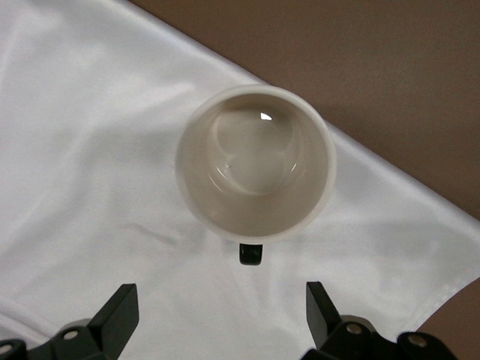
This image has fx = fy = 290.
Moving straight along its axis, the tool tip reaches the level of the cup located at <256, 161> after 10.0 cm.
Taken left-right from the claw, the cup located at <256, 161> is located 2.4 cm right.
The approach-axis offset between the TCP and the cloth located at <102, 82> is 10.1 cm.
